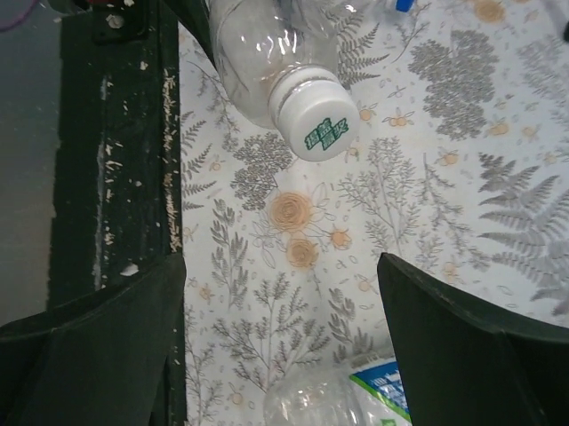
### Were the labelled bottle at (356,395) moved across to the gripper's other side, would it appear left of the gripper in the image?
yes

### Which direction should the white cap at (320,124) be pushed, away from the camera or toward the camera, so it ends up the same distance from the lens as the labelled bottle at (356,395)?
away from the camera

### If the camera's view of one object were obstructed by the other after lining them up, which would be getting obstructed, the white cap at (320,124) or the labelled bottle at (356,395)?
the labelled bottle

